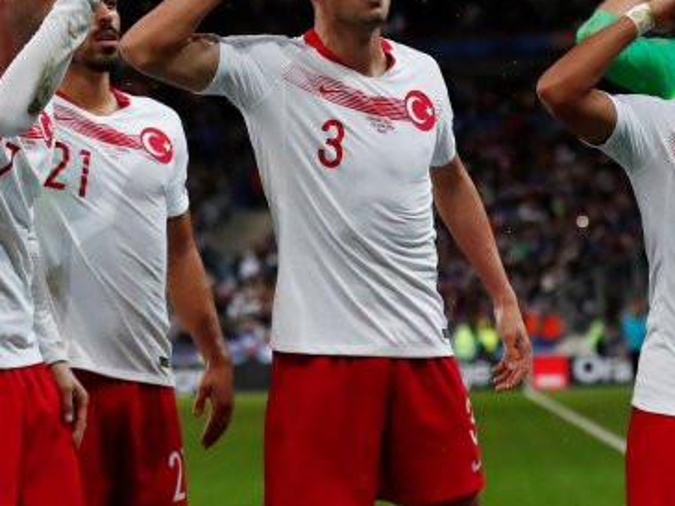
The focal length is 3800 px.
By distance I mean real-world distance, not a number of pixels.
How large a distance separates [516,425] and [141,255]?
30632 millimetres

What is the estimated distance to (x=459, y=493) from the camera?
12.5m

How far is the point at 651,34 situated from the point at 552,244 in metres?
55.5

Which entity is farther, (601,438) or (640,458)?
(601,438)

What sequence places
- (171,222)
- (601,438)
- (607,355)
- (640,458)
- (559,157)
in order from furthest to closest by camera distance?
1. (559,157)
2. (607,355)
3. (601,438)
4. (171,222)
5. (640,458)

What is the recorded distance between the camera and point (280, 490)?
40.4 ft

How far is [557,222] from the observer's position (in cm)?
7236

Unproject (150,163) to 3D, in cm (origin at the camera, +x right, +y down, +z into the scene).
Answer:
(-65, -31, 1314)

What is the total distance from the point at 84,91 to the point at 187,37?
131cm

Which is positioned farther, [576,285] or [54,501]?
[576,285]

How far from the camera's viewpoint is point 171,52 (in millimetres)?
12002

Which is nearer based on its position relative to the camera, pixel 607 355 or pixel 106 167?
pixel 106 167

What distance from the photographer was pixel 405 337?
40.7 feet

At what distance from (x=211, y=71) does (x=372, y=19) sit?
1.90 feet

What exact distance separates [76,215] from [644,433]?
7.78ft

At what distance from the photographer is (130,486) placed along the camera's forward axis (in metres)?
12.9

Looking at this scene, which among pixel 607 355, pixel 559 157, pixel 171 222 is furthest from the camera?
pixel 559 157

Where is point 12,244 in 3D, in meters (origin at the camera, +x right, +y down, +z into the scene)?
(-1.02, -0.03, 11.85)

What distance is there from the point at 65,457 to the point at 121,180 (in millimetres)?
1371

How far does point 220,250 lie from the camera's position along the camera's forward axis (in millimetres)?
76968

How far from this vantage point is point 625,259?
66.3 metres

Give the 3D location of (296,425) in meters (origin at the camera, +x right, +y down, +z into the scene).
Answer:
(-0.13, 0.56, 12.34)

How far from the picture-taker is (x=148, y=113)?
13430 mm
